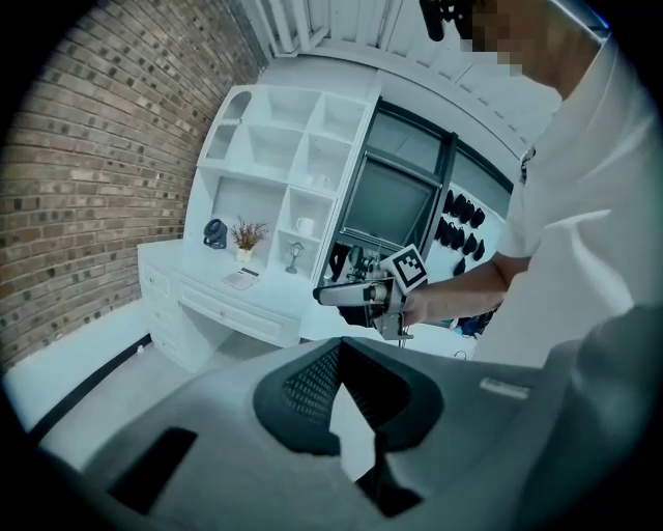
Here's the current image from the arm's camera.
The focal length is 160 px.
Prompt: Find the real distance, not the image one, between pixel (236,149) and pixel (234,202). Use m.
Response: 0.431

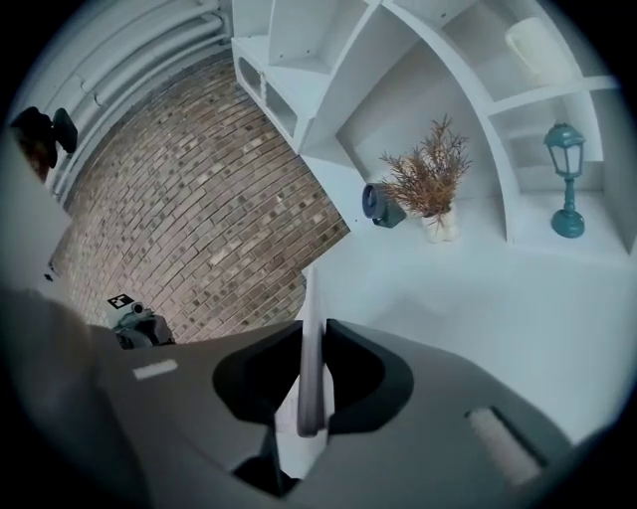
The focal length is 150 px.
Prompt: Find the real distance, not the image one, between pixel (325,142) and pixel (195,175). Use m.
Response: 0.758

